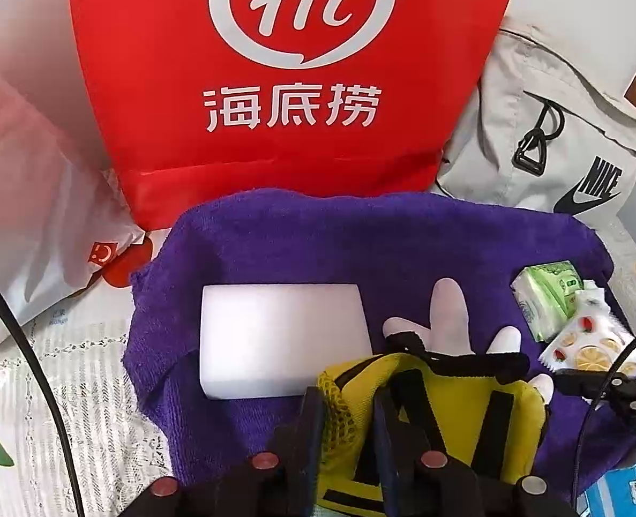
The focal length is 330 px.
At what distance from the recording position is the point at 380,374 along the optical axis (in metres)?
0.11

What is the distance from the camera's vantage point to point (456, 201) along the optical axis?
221 mm

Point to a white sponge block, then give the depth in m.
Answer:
(282,338), 0.141 m

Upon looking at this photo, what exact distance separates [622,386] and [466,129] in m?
0.22

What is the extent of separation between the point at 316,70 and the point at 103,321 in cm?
18.9

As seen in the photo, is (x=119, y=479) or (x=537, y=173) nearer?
(x=119, y=479)

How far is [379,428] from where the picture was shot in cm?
8.8

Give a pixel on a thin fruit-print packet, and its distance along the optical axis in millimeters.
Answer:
[592,344], 167 millimeters

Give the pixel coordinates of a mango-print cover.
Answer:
(3, 424)

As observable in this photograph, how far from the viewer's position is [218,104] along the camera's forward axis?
0.16 meters

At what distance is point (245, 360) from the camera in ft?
0.44

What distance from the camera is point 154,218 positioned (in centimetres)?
21.2

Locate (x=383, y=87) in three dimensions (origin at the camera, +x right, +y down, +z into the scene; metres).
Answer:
(0.034, -0.097, 0.165)

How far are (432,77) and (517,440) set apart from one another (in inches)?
7.51

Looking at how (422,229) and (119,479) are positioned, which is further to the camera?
(422,229)

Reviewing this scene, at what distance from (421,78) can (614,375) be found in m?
0.22

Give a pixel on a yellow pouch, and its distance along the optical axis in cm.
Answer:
(458, 424), 11.4 cm

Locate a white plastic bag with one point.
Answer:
[3, 183]

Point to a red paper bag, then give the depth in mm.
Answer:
(298, 76), 152 mm

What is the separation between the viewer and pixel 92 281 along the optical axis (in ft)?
0.62

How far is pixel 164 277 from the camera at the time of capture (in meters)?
0.15

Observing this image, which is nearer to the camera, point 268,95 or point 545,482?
point 545,482

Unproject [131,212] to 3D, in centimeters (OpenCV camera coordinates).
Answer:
(-13.4, -3.8, 20.9)
